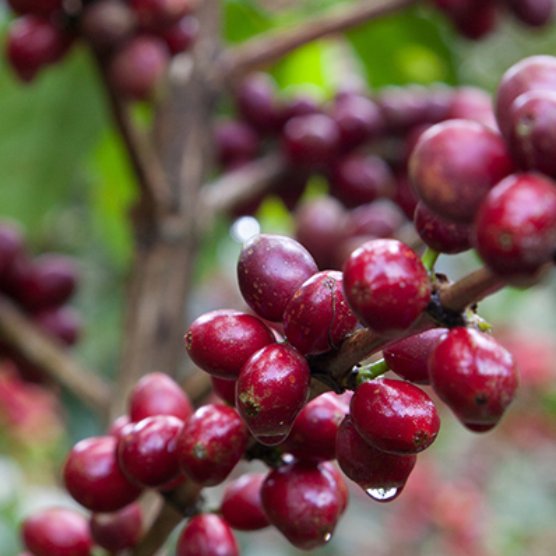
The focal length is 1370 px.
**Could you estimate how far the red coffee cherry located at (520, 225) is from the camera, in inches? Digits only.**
7.2

